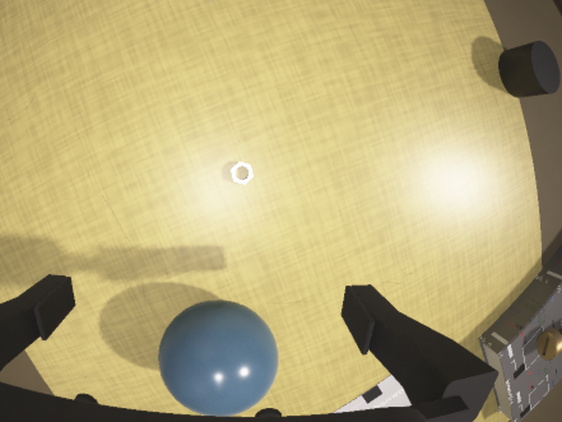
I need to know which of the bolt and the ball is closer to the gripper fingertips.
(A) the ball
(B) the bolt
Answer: A
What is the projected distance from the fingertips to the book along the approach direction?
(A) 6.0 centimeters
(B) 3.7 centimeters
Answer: B
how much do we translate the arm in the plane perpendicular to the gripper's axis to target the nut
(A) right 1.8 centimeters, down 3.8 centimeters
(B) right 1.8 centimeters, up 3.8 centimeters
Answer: B
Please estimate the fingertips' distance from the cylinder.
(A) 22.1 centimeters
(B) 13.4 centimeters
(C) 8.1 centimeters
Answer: A
